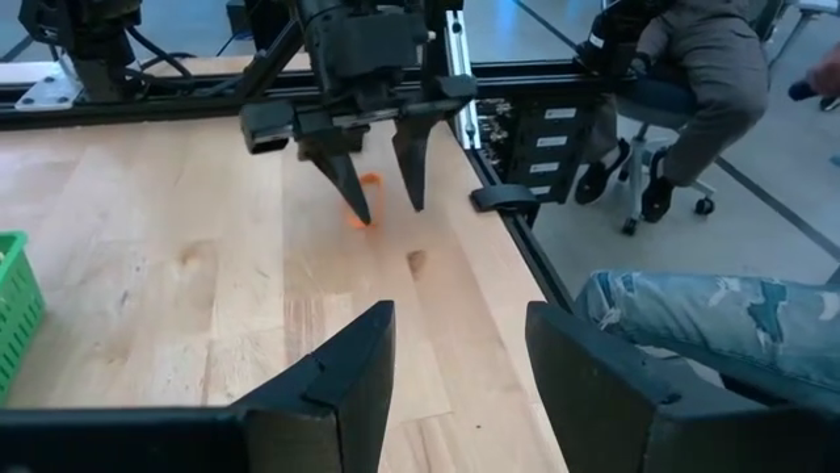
1. How far left/right must the TCP travel to sit in line with the green tray at <21, 300>?
Roughly 25.1 centimeters to the left.
2. Still short of the green tray at <21, 300> after the jaws advance 23 centimeters straight ahead? Write 1 for yes and 0 for no.
0
